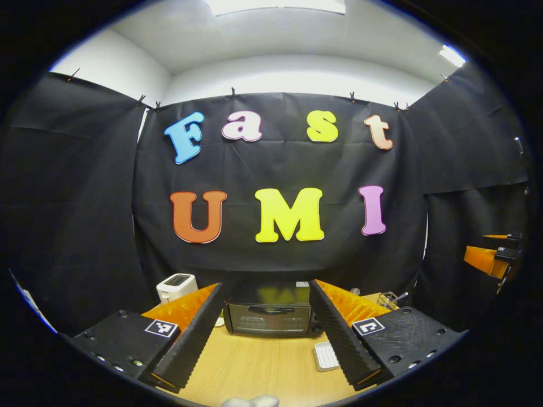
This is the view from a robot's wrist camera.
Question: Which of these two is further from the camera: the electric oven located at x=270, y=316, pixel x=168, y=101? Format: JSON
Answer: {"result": "pixel x=168, y=101"}

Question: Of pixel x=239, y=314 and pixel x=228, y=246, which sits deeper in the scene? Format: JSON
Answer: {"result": "pixel x=228, y=246"}

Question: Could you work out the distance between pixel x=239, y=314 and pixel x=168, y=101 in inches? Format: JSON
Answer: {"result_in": 57.2}

